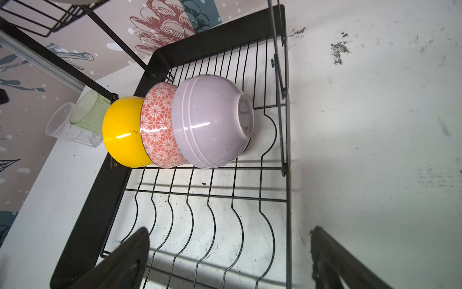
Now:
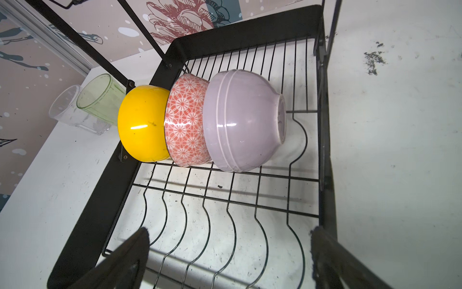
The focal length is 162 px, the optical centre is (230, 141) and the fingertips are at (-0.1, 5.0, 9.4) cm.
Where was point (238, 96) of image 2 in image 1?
[203, 99]
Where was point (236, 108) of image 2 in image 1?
[202, 110]
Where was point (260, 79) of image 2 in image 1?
[224, 80]
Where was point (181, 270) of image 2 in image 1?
[170, 262]
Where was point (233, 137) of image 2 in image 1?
[201, 137]
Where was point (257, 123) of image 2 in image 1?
[222, 121]
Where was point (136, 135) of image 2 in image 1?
[120, 143]
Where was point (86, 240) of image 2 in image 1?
[84, 243]
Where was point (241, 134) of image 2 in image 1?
[211, 132]
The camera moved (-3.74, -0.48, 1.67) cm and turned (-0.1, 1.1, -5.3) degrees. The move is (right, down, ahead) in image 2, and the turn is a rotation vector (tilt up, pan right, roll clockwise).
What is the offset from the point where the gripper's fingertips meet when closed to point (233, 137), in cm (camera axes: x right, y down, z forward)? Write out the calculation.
In image 1: (201, 137)
Lens distortion: small
Corrected for the turn = (201, 137) rotated by (0.1, -1.1, 5.3) degrees = (198, 134)
Shift in x = 198 − 233 = -35 px
Pixels from centre = 198 − 230 = -32 px
Depth = (focal length × move right − pixels from centre × move ahead) ÷ shift = (162 × (-3.74) − (-32) × 1.67) ÷ (-35) = (-605.88 − (-53.44)) ÷ (-35) = -552.44 ÷ (-35) = 15.8 cm
Right of the camera = (x − centre x) × depth ÷ focal length = (233 − 230) × 15.8 ÷ 162 = 0.3 cm
Down from the camera = (y − centre y) × depth ÷ focal length = (137 − 141) × 15.8 ÷ 162 = -0.4 cm
Offset = (right, down, depth) − fingertips = (0.3, -0.4, 15.8) − (-0.1, 5.0, 9.4) = (0.4, -5.4, 6.4) cm
Would closing now pinch that exact spot? no
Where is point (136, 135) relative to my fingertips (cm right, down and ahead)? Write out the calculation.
In image 1: (120, 143)
Lens distortion: small
Corrected for the turn = (120, 143) rotated by (0.1, -1.1, 5.3) degrees = (116, 132)
Shift in x = 116 − 136 = -20 px
Pixels from centre = 116 − 230 = -114 px
Depth = (focal length × move right − pixels from centre × move ahead) ÷ shift = (162 × (-3.74) − (-114) × 1.67) ÷ (-20) = (-605.88 − (-190.38)) ÷ (-20) = -415.5 ÷ (-20) = 20.8 cm
Right of the camera = (x − centre x) × depth ÷ focal length = (136 − 230) × 20.8 ÷ 162 = -12.1 cm
Down from the camera = (y − centre y) × depth ÷ focal length = (135 − 141) × 20.8 ÷ 162 = -0.8 cm
Offset = (right, down, depth) − fingertips = (-12.1, -0.8, 20.8) − (-0.1, 5.0, 9.4) = (-12.0, -5.8, 11.4) cm
Would closing now pinch that exact spot? no
